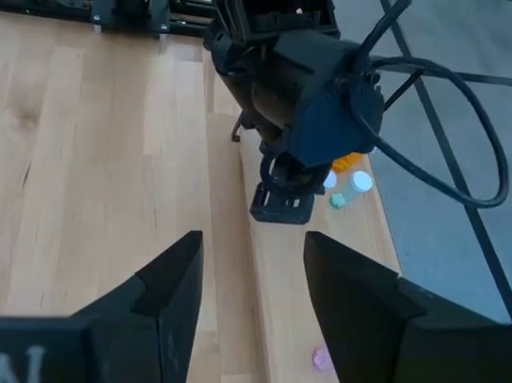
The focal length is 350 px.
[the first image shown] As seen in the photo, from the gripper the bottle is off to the right.
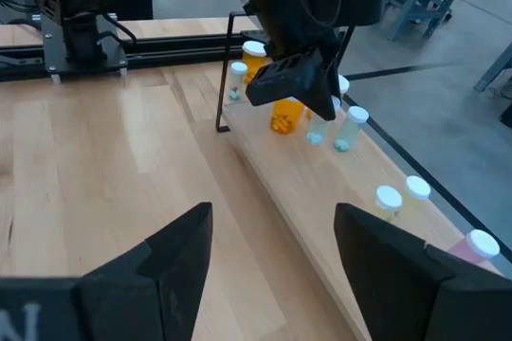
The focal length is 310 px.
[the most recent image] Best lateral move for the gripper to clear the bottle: left.
